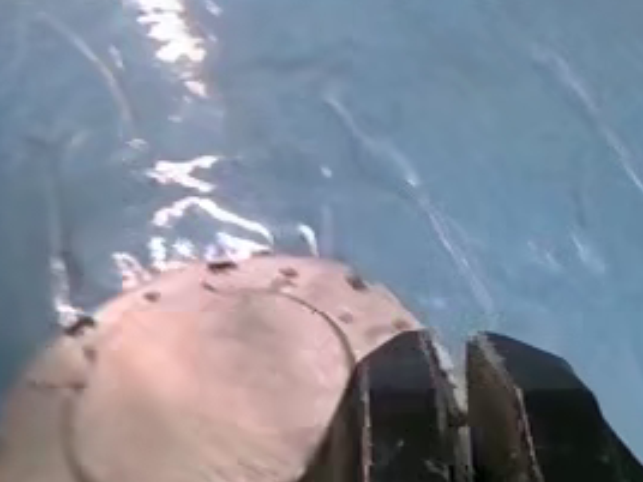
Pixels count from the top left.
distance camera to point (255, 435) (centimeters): 18.2
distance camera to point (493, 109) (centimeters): 30.9
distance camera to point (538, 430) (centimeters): 7.4
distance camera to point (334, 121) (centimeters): 32.6
